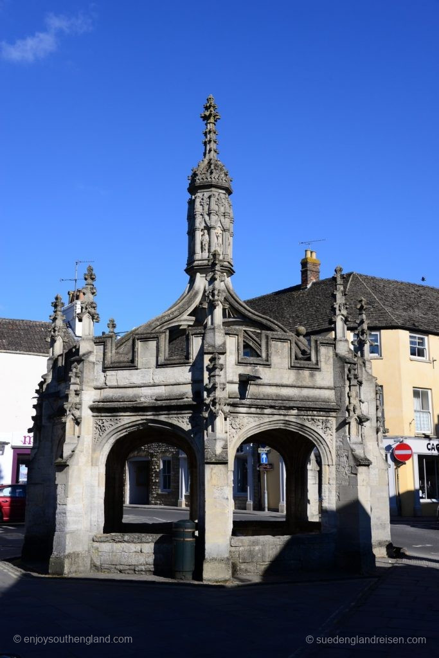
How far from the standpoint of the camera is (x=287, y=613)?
9.85 m

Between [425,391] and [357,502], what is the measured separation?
73.0 ft

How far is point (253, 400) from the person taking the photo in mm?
13484

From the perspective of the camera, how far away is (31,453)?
1627 centimetres

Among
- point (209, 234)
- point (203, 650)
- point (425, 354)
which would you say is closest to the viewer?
point (203, 650)

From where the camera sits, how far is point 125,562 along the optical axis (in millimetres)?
13281

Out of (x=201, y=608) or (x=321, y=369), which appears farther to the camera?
(x=321, y=369)

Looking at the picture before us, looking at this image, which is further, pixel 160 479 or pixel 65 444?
pixel 160 479

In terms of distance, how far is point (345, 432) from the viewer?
14094mm

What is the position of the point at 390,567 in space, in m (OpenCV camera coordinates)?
(3.53, 4.92, 14.67)

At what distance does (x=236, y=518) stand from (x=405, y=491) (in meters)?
9.44

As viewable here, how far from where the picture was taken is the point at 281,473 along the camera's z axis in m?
34.1

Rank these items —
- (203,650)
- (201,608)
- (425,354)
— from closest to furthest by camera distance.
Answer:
(203,650) < (201,608) < (425,354)

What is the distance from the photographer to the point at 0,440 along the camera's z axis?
36.0 meters

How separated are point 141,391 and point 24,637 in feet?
19.6

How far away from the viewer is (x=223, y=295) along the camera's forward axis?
14.0m

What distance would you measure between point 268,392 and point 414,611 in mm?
4949

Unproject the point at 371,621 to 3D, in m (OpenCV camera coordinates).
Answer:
(2.00, 3.85, 9.34)

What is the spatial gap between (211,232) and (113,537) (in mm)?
6959

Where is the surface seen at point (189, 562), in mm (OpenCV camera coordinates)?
(-525, 4148, 12602)

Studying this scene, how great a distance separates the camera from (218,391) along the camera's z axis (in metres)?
12.9

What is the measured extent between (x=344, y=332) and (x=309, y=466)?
17180mm
